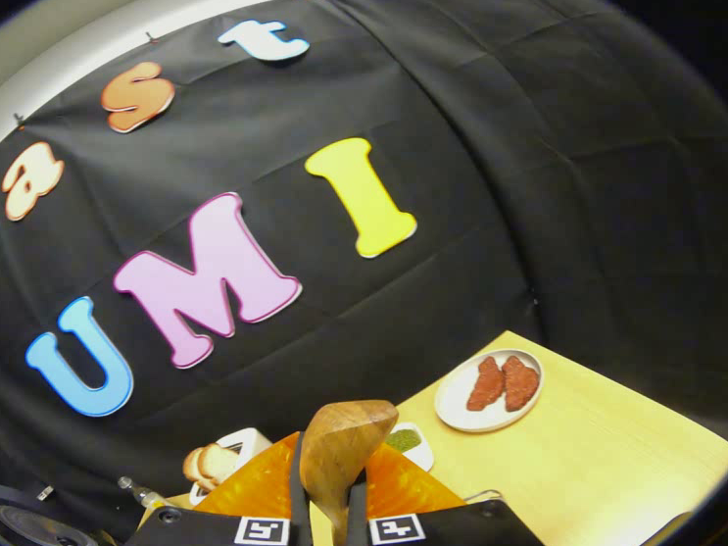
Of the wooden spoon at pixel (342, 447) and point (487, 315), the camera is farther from point (487, 315).
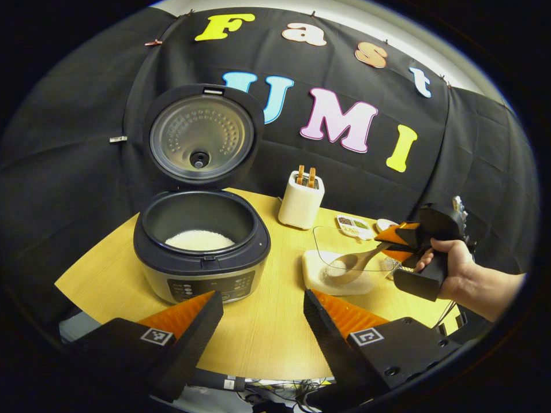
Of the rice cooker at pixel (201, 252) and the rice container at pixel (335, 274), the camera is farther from the rice container.
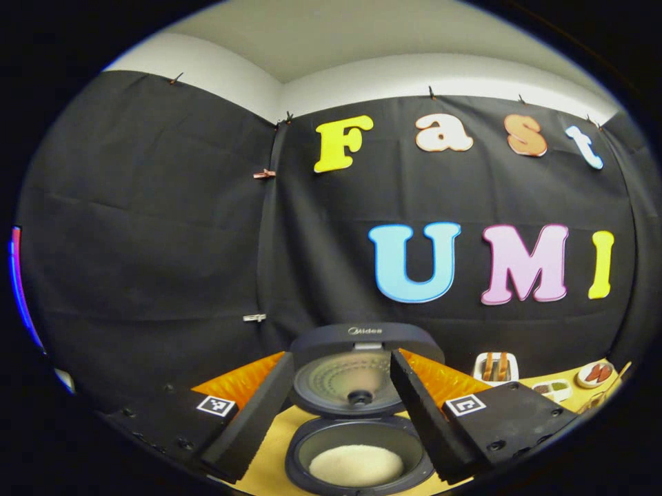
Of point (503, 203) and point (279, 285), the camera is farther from point (279, 285).
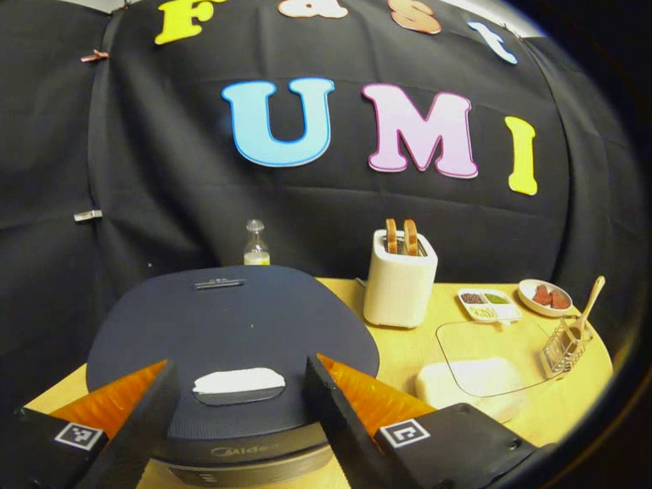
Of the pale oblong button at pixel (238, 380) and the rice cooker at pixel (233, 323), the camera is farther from the rice cooker.
